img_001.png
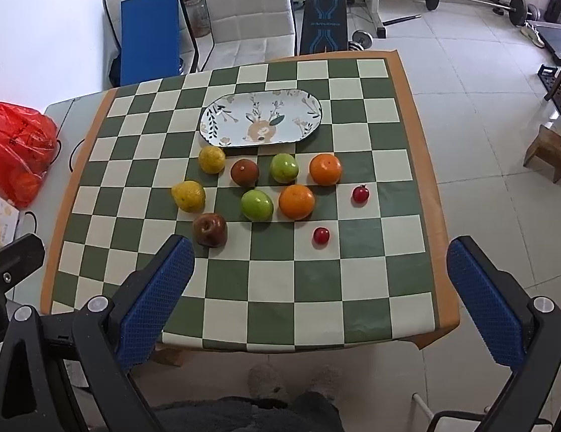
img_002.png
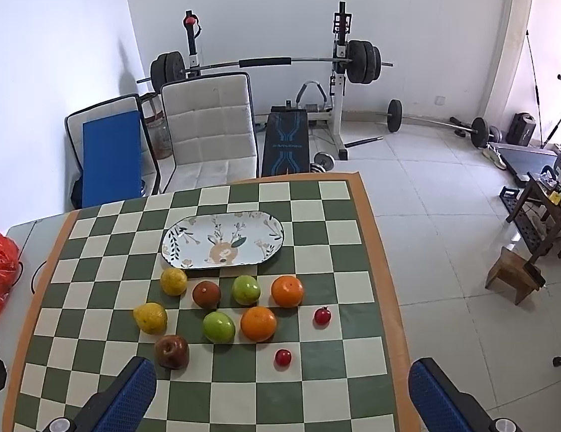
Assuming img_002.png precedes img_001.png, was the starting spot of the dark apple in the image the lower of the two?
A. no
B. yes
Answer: B.
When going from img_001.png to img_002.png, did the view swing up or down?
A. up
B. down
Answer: A.
